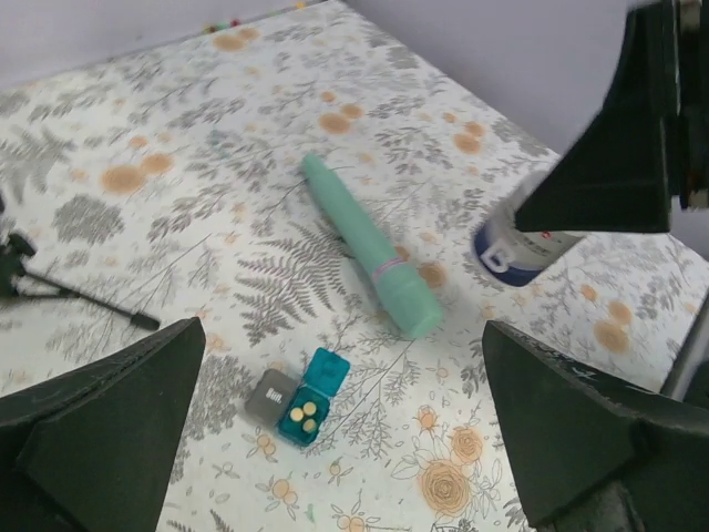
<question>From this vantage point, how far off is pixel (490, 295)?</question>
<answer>I'd estimate 0.498 meters.</answer>
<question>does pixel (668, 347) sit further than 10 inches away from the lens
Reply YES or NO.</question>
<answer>YES</answer>
